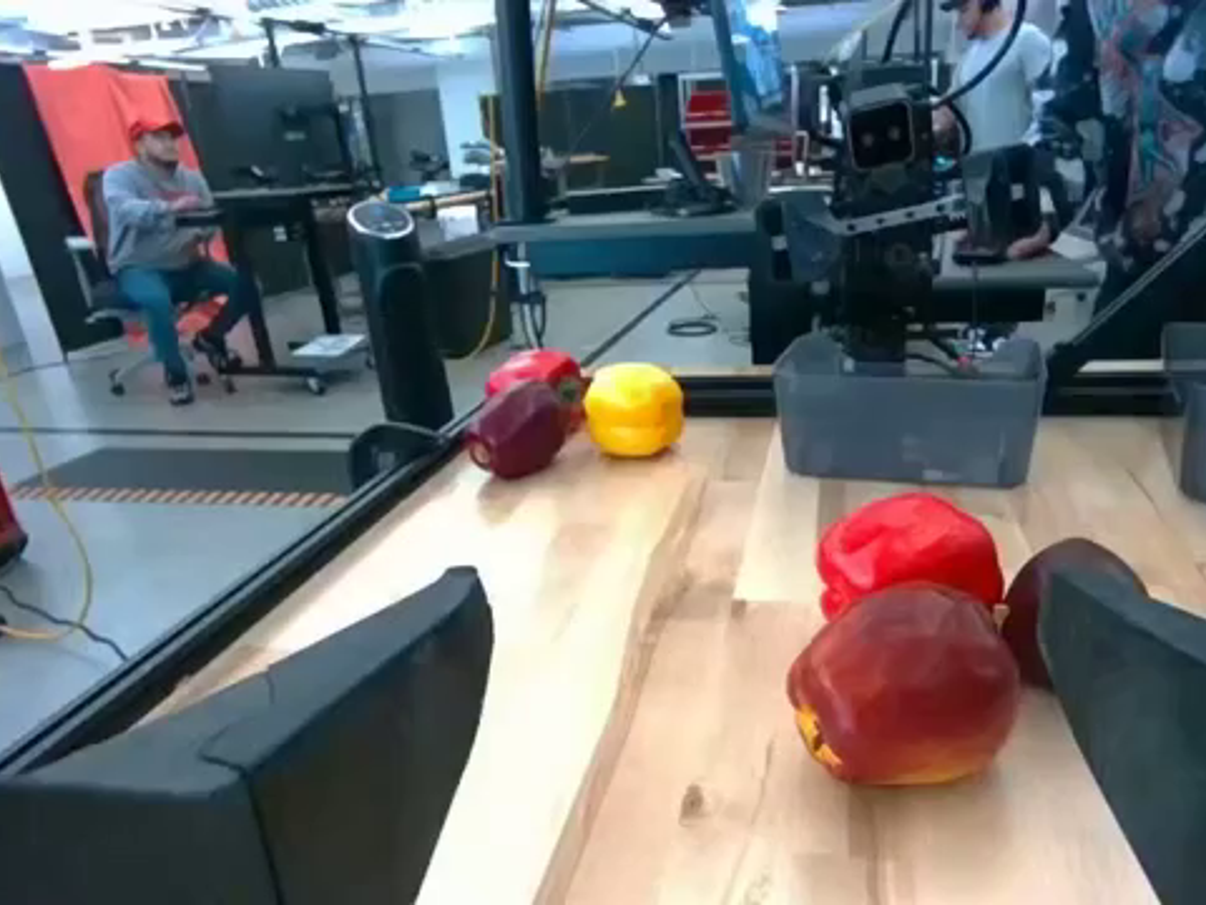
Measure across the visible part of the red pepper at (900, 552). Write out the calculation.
Actual size ≈ 8.7 cm
Edge pixels: (817, 559), (994, 545)
Size in pixels = √((994 − 817)² + (559 − 545)²) = 178 px
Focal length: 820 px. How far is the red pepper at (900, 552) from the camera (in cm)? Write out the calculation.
Distance = focal length × actual size ÷ size in pixels = 820 × 8.7 ÷ 178 = 40.1 cm
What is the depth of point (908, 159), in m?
0.550
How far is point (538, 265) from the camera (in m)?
1.150
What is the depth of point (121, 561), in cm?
255.5
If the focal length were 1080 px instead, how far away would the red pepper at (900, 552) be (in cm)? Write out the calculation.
Distance = focal length × actual size ÷ size in pixels = 1080 × 8.7 ÷ 178 = 52.8 cm
